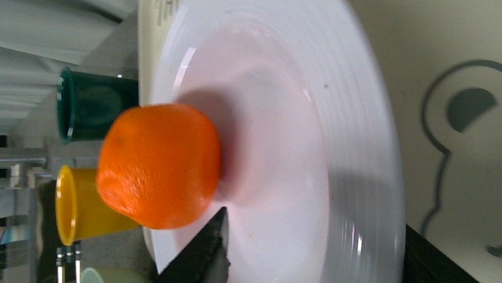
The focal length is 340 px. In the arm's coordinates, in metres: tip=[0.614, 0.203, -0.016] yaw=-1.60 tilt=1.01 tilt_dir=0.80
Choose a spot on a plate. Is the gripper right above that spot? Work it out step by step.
Plate: at (266, 51)
Going straight down, the gripper lands at: (320, 212)
Gap right in the image ≈ -0.053 m
Gap up in the image ≈ 0.072 m
Image right, in the arm's axes = (cos(yaw), sin(yaw)) = (cos(-1.60), sin(-1.60)) = (-0.029, -1.000)
Image up, in the arm's axes = (-sin(yaw), cos(yaw)) = (1.000, -0.029)
Move = gap right × image right + gap up × image up = -0.053 × (-0.029, -1.000) + 0.072 × (1.000, -0.029) = (0.074, 0.051) m
New position = tip + move = (0.614, 0.203) + (0.074, 0.051) = (0.688, 0.254) m
Length of the move = √(0.074² + 0.051²) = 0.090 m
Lined up (within 0.02 m)? 0.090 ≥ 0.02, so no
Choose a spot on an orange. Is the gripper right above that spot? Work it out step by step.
Orange: at (161, 157)
Going straight down, the gripper lands at: (320, 212)
Gap right in the image ≈ -0.096 m
Gap up in the image ≈ 0.019 m
Image right, in the arm's axes = (cos(yaw), sin(yaw)) = (cos(-1.60), sin(-1.60)) = (-0.029, -1.000)
Image up, in the arm's axes = (-sin(yaw), cos(yaw)) = (1.000, -0.029)
Move = gap right × image right + gap up × image up = -0.096 × (-0.029, -1.000) + 0.019 × (1.000, -0.029) = (0.022, 0.095) m
New position = tip + move = (0.614, 0.203) + (0.022, 0.095) = (0.636, 0.298) m
Length of the move = √(0.022² + 0.095²) = 0.098 m
Lined up (within 0.02 m)? 0.098 ≥ 0.02, so no
